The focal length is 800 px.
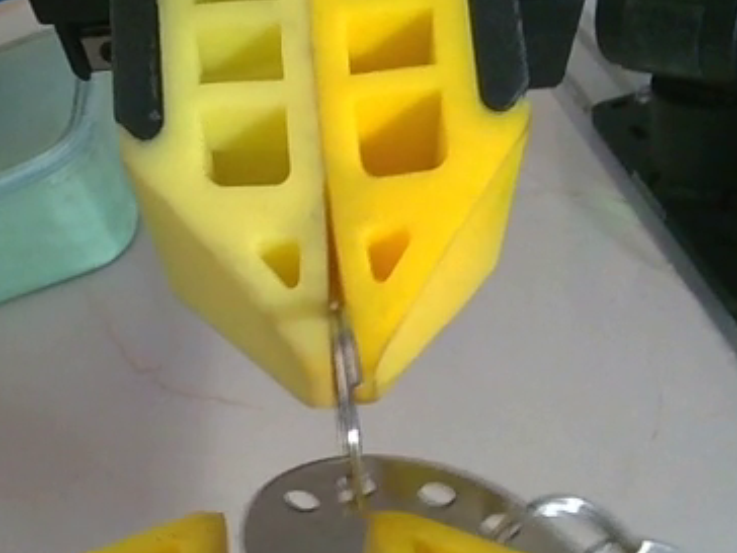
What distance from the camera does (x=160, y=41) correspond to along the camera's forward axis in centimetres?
9.7

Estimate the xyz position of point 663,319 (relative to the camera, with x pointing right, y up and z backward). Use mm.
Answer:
(135, -19, -385)

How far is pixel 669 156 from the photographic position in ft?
1.375

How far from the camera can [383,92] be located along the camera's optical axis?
0.094m

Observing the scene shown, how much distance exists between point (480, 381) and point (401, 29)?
297mm

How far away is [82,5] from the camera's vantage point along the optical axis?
137mm

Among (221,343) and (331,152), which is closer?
(331,152)

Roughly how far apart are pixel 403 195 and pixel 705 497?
26.9cm

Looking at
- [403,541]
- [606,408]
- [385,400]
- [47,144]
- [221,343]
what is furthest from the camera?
[47,144]

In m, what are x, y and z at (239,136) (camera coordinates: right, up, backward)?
(-0.016, 0.017, -0.097)

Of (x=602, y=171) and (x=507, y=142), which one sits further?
(x=602, y=171)

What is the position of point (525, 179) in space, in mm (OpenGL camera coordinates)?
(93, 59, -490)

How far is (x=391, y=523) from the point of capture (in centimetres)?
8.7

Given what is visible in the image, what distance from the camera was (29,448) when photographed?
409 millimetres

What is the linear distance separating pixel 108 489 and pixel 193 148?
0.326 meters

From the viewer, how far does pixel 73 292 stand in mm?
508

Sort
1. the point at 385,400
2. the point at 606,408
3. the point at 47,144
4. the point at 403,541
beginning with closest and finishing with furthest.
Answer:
1. the point at 403,541
2. the point at 606,408
3. the point at 385,400
4. the point at 47,144

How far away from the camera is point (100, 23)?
0.145 m

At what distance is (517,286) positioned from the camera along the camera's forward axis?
0.422 meters

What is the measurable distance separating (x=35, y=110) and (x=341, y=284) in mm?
499

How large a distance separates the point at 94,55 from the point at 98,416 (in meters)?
0.302

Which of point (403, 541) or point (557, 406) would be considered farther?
point (557, 406)

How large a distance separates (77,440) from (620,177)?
1.100ft
